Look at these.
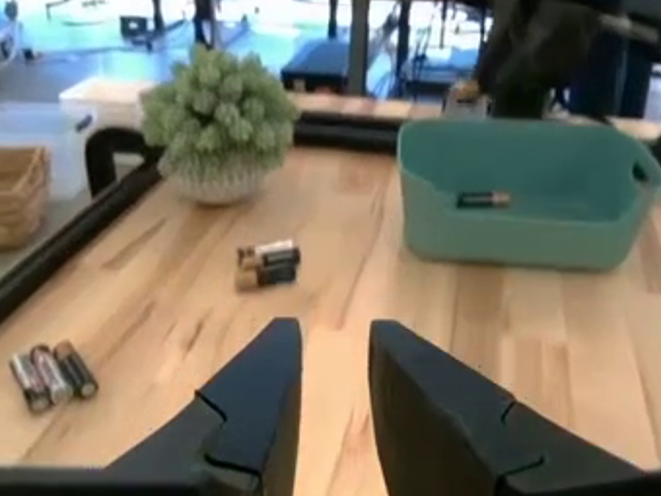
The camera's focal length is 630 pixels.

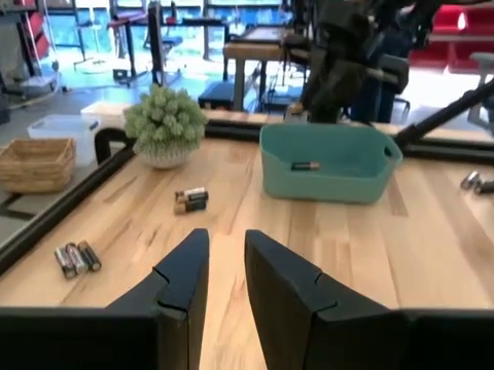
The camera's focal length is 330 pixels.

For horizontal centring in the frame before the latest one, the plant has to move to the right.
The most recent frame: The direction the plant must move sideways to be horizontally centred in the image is right.
